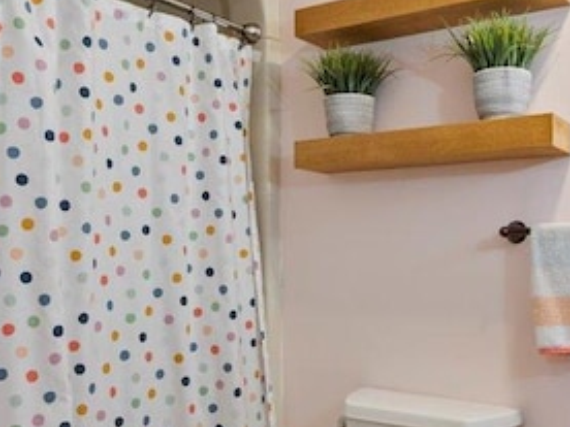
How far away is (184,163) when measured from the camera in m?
1.89

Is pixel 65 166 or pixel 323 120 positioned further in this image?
pixel 323 120

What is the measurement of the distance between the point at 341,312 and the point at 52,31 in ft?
3.41

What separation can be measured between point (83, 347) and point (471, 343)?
97 centimetres

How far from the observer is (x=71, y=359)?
1611 mm

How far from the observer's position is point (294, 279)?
208 cm

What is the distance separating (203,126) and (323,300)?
62 cm

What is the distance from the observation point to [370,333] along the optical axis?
1.88 metres

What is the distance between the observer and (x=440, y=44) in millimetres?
1773

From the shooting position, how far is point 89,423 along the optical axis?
1.64m

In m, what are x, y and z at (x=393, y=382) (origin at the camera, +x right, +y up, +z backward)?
(0.32, -0.50, -1.81)

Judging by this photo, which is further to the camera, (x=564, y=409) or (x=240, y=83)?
(x=240, y=83)

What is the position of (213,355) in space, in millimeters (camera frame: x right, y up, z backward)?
(-191, -414, -1898)

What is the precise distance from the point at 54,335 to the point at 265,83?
3.28 ft

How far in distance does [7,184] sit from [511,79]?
1.17 metres

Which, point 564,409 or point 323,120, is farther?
point 323,120

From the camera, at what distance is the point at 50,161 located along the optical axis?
63.2 inches

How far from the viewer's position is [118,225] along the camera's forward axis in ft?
5.76

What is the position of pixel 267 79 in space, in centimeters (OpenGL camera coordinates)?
(-4, 42, -213)

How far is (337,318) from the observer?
6.44ft

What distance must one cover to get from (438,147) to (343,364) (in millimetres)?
750
